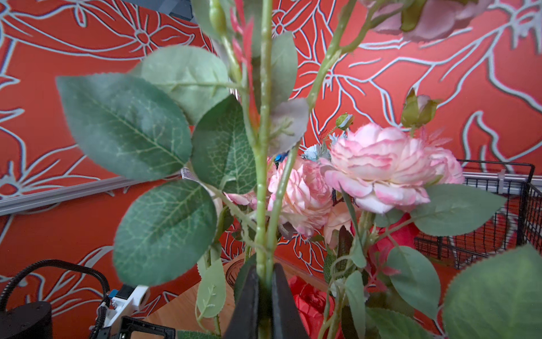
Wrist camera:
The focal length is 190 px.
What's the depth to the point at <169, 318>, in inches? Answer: 23.9 inches.
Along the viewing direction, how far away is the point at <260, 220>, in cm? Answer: 8.5 centimeters.
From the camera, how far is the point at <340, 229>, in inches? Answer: 7.2 inches.
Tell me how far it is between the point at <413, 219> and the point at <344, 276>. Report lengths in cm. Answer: 6.7 centimeters.
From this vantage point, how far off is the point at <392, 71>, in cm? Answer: 46.3 centimeters.
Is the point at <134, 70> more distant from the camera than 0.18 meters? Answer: No.
